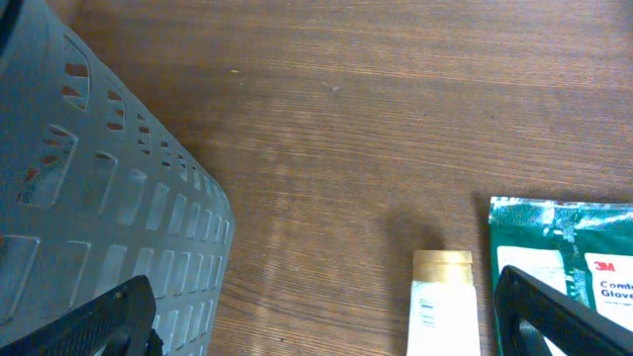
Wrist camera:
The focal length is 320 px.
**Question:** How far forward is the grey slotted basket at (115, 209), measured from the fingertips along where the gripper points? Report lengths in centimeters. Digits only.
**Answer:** 5.4

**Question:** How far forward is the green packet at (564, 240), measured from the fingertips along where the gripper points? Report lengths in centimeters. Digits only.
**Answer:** 15.6

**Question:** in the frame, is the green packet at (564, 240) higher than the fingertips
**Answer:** yes

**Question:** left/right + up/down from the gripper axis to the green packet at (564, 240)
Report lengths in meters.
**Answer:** right by 0.216, down by 0.099

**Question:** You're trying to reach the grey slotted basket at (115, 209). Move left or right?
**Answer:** left

